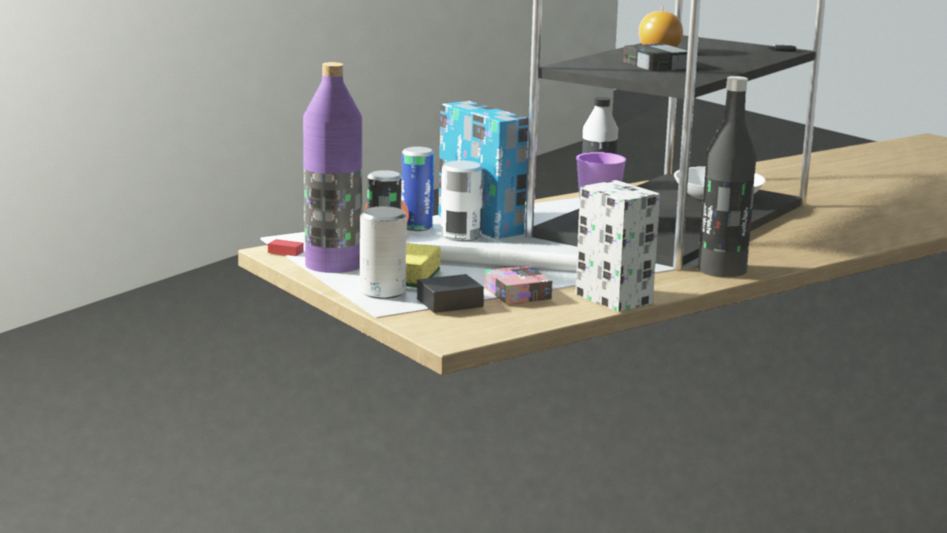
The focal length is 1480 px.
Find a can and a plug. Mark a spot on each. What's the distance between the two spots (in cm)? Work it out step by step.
Can: pixel (418, 187), depth: about 244.5 cm
Plug: pixel (783, 48), depth: about 259.1 cm
Difference in the image plane: about 68.2 cm
Depth difference = 259.1 - 244.5 = 14.6 cm
Total distance = sqrt(difference in the image plane^2 + depth difference^2) = sqrt(68.2^2 + 14.6^2) = 69.7 cm
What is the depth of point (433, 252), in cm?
222.7
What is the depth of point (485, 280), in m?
2.182
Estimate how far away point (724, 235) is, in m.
2.253
